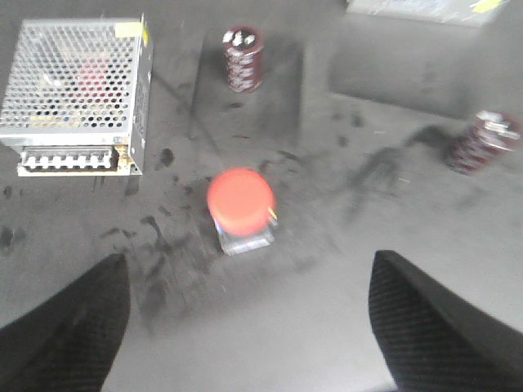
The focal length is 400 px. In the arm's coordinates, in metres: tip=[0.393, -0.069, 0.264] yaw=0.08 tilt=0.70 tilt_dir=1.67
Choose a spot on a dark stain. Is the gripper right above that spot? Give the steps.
Dark stain: pixel (133, 183)
Spot straight below the gripper: (250, 299)
Gap right in the image ~ -0.094 m
Gap up in the image ~ 0.089 m
Image right, in the arm's axes = (cos(yaw), sin(yaw)) = (cos(0.08), sin(0.08)) = (0.997, 0.080)
Image up, in the arm's axes = (-sin(yaw), cos(yaw)) = (-0.080, 0.997)
Move = gap right * image right + gap up * image up = -0.094 * (0.997, 0.080) + 0.089 * (-0.080, 0.997) = (-0.101, 0.081) m
Goal = tip + move = (0.393, -0.069) + (-0.101, 0.081) = (0.292, 0.012) m
Distance to move = sqrt((-0.101)**2 + 0.081**2) = 0.129 m
Lined up (within 0.02 m)? 0.129 >= 0.02, so no
